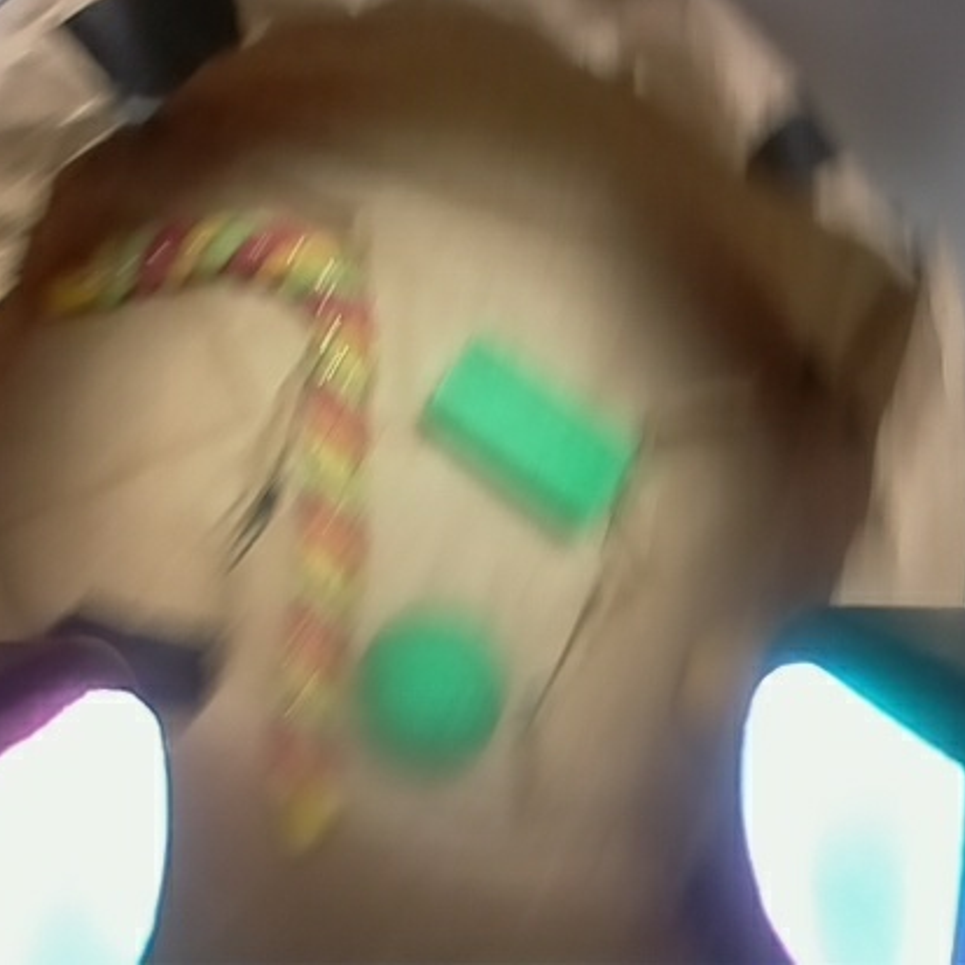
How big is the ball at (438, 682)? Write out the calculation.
True size ≈ 4.4 cm
Endpoints: (376, 745), (485, 636)
Size in pixels = √((485 − 376)² + (745 − 636)²) = 154 px
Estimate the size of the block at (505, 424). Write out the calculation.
True size ≈ 6.3 cm
Endpoints: (443, 381), (613, 500)
Size in pixels = √((613 − 443)² + (500 − 381)²) = 208 px
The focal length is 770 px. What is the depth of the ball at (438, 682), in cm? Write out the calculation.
Depth = focal length × true size / size in pixels = 770 × 4.4 / 154 = 22.0 cm
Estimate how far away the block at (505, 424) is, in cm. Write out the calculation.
Depth = focal length × true size / size in pixels = 770 × 6.3 / 208 = 23.3 cm
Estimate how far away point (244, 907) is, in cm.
20.4
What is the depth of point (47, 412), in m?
0.229
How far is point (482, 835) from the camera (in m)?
0.214
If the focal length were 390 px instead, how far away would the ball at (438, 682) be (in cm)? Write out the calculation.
Depth = focal length × true size / size in pixels = 390 × 4.4 / 154 = 11.1 cm
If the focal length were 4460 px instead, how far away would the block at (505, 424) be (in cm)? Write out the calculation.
Depth = focal length × true size / size in pixels = 4460 × 6.3 / 208 = 135.1 cm
